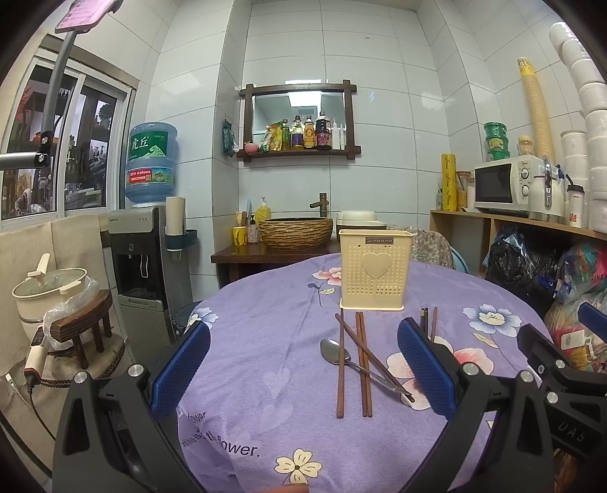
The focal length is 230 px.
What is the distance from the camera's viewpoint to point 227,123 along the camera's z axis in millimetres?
1123

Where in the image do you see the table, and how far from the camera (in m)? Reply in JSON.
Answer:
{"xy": [247, 417], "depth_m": 0.194}

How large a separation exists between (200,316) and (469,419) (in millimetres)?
466

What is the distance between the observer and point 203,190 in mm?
1055

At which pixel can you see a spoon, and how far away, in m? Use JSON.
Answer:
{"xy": [336, 351], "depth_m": 0.307}

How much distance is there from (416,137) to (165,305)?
179.1 cm

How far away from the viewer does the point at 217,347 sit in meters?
0.32

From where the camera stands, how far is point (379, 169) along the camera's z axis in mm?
1381

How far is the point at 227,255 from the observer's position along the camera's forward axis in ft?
3.48

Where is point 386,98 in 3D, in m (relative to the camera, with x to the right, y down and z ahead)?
(0.572, -1.086, 1.268)

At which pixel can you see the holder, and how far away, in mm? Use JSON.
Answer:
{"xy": [376, 275], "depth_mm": 428}

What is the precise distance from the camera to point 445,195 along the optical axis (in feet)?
3.95

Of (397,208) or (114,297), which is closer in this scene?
(114,297)

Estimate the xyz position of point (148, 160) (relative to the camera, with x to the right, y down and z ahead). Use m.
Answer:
(-0.698, -0.425, 0.809)

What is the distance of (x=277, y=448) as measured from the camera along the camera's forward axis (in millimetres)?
157

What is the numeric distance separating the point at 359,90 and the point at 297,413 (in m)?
1.72

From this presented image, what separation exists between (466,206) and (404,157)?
1.723 feet

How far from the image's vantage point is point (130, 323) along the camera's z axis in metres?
0.90

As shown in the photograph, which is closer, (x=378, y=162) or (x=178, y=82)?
(x=178, y=82)

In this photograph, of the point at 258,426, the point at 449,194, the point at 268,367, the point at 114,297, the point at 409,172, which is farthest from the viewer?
the point at 409,172
